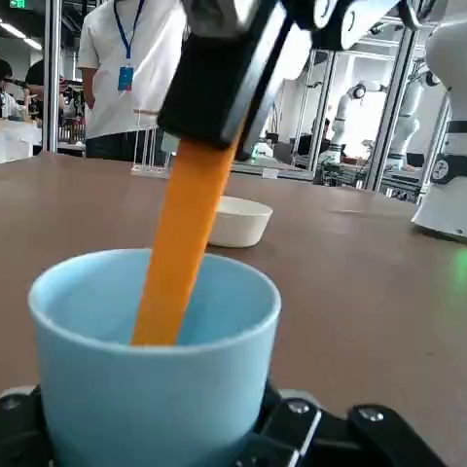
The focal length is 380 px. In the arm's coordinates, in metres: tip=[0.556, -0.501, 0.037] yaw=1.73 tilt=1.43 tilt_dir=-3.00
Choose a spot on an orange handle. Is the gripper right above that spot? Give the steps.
Orange handle: at (183, 243)
Where the gripper would land: (154, 441)
Gap right in the picture ≈ 0.004 m
Gap up in the picture ≈ -0.031 m (measured parallel to the ground, though from here the point appears above the landing spot)
Picture right, in the arm's axes = (cos(yaw), sin(yaw)) = (cos(1.73), sin(1.73)) = (-0.159, 0.987)
Picture up, in the arm's axes = (-sin(yaw), cos(yaw)) = (-0.987, -0.159)
Move = gap right × picture right + gap up × picture up = 0.004 × (-0.159, 0.987) + (-0.031) × (-0.987, -0.159) = (0.030, 0.009) m
Goal = tip + move = (0.556, -0.501) + (0.030, 0.009) = (0.586, -0.492) m
Length of the move = √(0.030² + 0.009²) = 0.031 m
Lined up (within 0.02 m)? 0.031 ≥ 0.02, so no
